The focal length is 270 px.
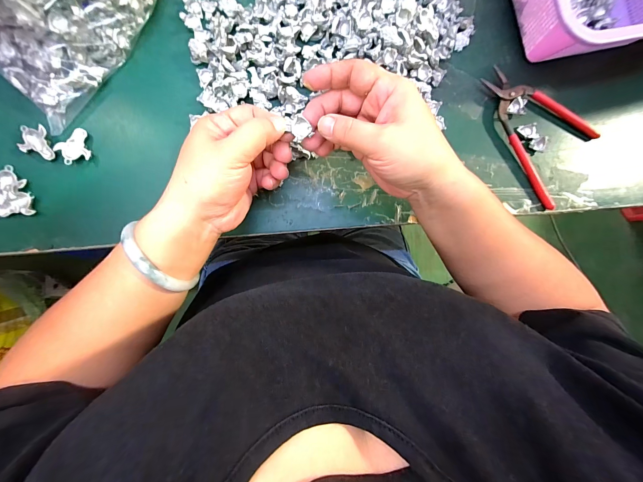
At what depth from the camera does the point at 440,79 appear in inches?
11.99

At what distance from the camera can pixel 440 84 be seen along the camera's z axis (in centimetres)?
30.6

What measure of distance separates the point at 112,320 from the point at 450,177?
10.53 inches

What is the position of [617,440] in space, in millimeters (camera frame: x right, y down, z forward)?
(145, 98, 134)

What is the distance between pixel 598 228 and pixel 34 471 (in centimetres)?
155.4

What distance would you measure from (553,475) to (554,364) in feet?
0.218

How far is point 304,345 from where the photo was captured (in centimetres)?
16.1

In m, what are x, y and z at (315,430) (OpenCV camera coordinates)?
(-0.003, 0.098, 0.142)

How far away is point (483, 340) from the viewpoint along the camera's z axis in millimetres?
173

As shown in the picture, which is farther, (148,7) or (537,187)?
(537,187)

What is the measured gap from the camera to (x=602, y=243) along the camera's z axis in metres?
1.075

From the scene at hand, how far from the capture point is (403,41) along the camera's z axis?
0.273 meters

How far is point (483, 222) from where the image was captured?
221 mm

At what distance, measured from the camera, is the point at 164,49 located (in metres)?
0.282

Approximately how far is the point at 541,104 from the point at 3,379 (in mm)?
548

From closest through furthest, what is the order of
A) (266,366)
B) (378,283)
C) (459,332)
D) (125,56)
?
(266,366), (459,332), (378,283), (125,56)

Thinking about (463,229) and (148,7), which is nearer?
(463,229)

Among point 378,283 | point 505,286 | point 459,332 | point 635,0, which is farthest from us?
point 635,0

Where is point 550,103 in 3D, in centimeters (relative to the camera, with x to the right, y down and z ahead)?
(26.0, -15.6, 31.1)

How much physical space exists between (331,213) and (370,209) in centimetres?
4.3

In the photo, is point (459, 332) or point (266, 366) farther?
point (459, 332)

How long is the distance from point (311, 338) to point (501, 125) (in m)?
0.315

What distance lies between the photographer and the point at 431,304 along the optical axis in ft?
0.643
